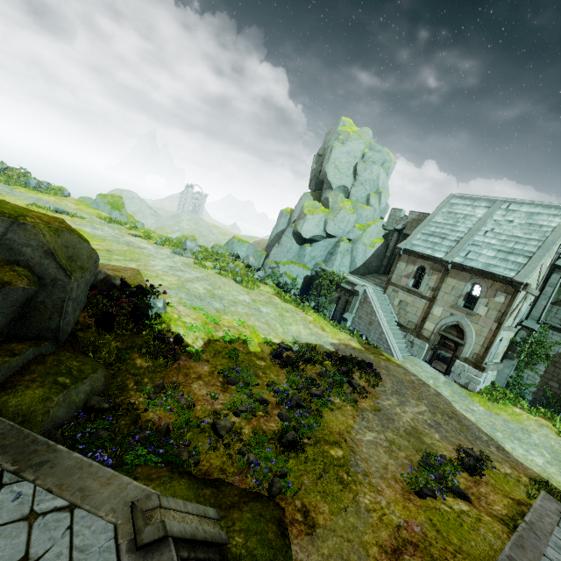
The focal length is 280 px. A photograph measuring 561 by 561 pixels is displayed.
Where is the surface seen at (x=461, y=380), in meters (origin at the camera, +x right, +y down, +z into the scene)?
(11.85, 6.57, 18.36)

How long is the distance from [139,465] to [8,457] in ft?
8.11

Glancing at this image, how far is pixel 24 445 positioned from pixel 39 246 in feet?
16.6

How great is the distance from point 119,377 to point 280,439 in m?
5.52

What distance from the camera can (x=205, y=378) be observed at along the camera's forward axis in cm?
1064

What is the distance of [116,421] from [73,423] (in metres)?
1.00

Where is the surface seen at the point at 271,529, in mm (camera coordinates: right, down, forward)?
(-199, 5397, 6070)

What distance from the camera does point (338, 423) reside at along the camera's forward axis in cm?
1059

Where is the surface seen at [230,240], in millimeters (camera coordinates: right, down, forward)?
(-5694, -4506, 31688)

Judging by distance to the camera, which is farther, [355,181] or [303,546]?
[355,181]

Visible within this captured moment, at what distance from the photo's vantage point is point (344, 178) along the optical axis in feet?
101

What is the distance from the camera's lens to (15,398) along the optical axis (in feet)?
20.8

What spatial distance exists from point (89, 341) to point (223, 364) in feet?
16.2

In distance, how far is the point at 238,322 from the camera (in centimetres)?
1517

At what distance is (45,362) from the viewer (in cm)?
750

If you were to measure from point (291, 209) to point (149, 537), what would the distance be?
34909mm

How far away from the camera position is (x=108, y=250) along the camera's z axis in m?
18.3

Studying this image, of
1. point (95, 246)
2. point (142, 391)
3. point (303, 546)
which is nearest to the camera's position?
point (303, 546)

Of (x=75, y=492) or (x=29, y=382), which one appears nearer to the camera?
(x=75, y=492)

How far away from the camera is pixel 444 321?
65.6 feet

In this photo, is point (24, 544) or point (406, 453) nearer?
point (24, 544)

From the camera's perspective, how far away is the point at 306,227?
27.9 m

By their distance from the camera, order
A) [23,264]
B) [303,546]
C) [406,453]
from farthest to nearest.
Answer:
[406,453]
[23,264]
[303,546]
